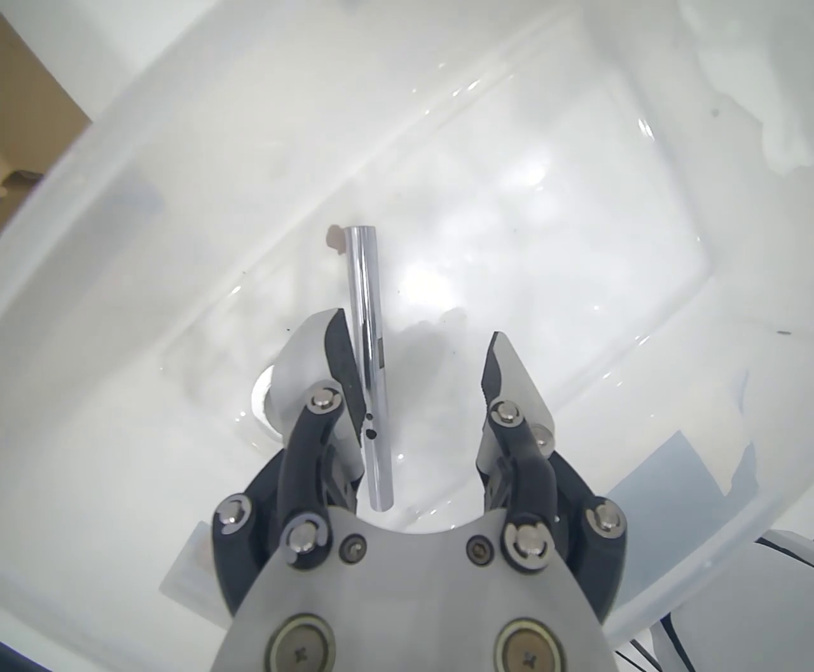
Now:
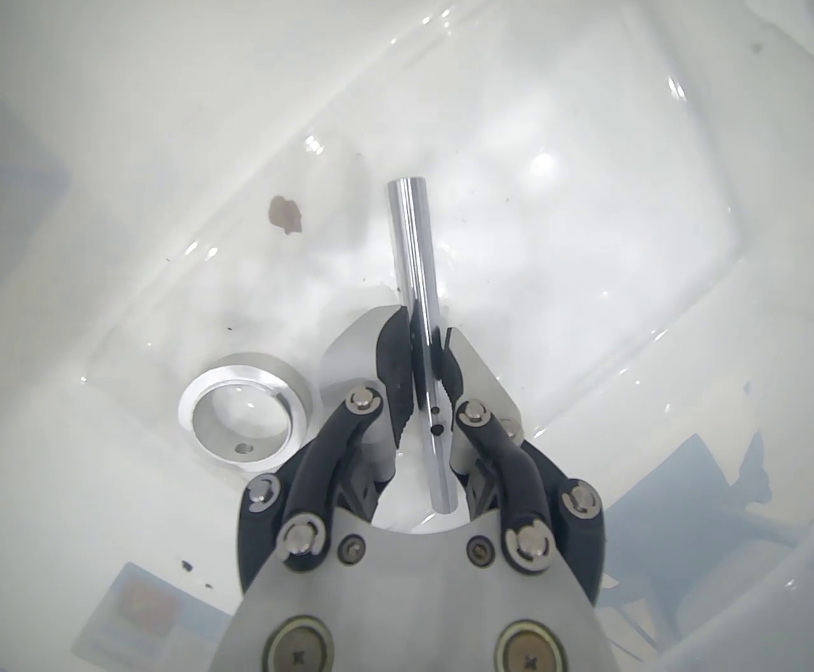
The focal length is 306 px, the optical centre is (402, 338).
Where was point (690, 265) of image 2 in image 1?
[666, 283]
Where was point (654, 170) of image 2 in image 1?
[634, 206]
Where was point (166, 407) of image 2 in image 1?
[229, 395]
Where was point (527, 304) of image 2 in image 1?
[530, 314]
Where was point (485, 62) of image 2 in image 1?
[498, 124]
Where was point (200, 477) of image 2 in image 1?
[251, 458]
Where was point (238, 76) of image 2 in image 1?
[309, 132]
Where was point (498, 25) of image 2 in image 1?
[509, 96]
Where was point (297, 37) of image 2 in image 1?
[355, 105]
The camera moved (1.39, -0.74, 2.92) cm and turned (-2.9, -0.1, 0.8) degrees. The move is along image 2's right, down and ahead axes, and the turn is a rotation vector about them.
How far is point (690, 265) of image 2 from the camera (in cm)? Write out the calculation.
Match in image 1: (666, 283)
Lens distortion: too large to triangulate
Depth by eye ≈ 14.8 cm
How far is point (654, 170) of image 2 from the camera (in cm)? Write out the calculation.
Match in image 1: (634, 206)
Lens distortion: too large to triangulate
Depth by eye ≈ 13.1 cm
